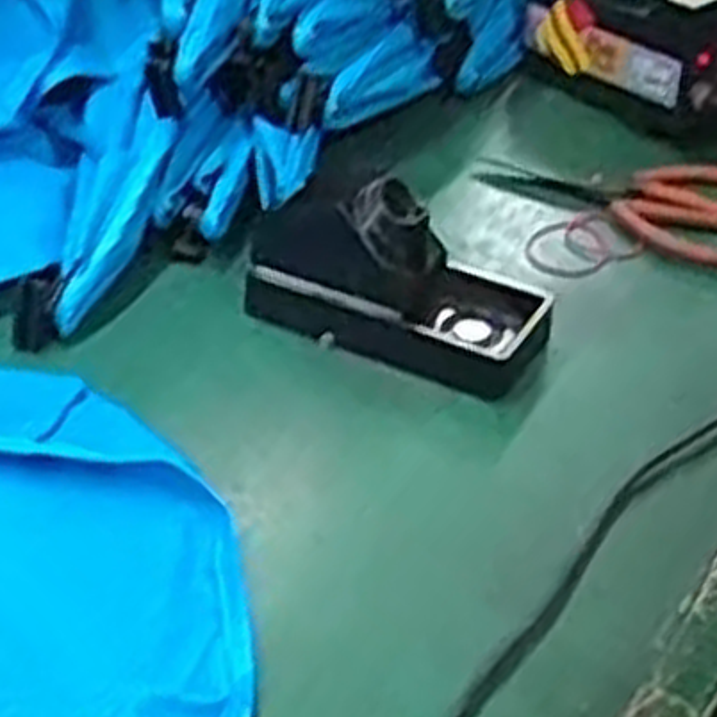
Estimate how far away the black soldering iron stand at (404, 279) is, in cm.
71.5
